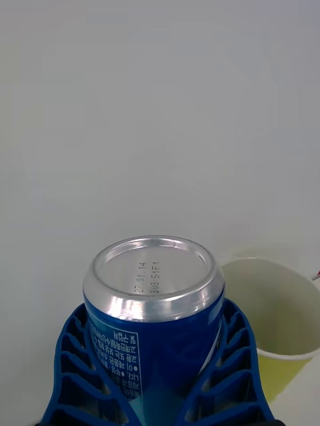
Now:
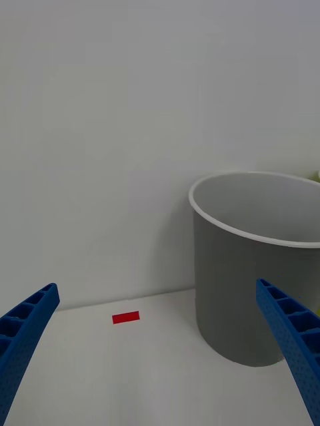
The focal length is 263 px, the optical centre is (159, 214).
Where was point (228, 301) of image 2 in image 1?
out of view
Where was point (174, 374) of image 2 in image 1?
out of view
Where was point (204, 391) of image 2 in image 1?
out of view
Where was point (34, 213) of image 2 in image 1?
out of view
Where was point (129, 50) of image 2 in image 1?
out of view
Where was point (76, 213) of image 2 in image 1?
out of view
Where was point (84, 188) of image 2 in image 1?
out of view
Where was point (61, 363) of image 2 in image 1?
out of view
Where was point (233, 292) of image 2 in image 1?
out of view
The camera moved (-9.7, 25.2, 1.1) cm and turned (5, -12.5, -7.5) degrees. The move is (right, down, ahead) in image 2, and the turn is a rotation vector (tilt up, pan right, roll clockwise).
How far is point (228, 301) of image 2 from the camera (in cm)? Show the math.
Same point in image 1: out of view, so can't triangulate
Depth by eye ≈ 32.6 cm
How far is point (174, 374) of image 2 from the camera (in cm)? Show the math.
Same point in image 1: out of view, so can't triangulate
Depth by eye ≈ 36.2 cm
